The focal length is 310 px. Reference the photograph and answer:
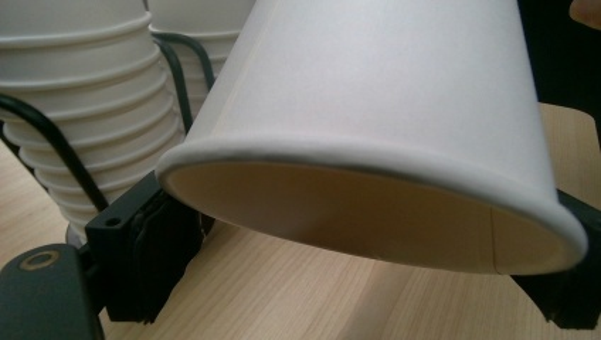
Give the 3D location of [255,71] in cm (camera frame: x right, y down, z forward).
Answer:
(-0.9, -2.0, 6.2)

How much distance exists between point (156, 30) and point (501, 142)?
22.7 centimetres

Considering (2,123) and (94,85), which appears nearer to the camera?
(94,85)

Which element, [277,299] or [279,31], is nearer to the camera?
[279,31]

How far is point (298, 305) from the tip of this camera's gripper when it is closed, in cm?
10.9

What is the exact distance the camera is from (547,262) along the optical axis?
6.4 cm

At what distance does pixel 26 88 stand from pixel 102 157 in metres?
0.04

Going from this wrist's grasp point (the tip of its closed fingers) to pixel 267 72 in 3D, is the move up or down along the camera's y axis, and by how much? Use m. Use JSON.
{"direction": "up", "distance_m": 0.021}

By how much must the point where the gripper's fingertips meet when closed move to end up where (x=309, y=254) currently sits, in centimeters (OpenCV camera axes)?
(-0.4, 5.7, 10.4)

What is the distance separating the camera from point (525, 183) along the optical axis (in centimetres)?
5.0

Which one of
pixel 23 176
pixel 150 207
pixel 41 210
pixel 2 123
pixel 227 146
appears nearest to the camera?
pixel 227 146

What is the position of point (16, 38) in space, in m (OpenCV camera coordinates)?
(-0.112, -0.052, 0.121)

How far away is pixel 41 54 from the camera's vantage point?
127 mm

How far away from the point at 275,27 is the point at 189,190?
0.144ft

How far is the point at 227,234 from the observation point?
0.759 ft

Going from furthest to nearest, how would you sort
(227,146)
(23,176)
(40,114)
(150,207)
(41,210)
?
1. (23,176)
2. (41,210)
3. (40,114)
4. (150,207)
5. (227,146)

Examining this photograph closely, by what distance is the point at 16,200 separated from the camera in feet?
0.87

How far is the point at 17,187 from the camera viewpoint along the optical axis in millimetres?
279

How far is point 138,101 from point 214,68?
7.3 cm

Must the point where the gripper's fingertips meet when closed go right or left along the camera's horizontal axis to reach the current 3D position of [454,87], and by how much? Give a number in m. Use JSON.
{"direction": "right", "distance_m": 0.017}

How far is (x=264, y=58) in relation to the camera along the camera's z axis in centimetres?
6.2

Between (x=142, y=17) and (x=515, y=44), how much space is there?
16.6 cm

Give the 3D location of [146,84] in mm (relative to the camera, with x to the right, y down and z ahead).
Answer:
(-82, -46, 163)

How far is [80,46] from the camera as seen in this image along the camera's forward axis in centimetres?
13.3

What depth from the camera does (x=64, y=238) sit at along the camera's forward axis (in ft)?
0.75

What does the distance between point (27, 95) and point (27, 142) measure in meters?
0.03

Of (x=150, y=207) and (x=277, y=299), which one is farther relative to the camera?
(x=277, y=299)
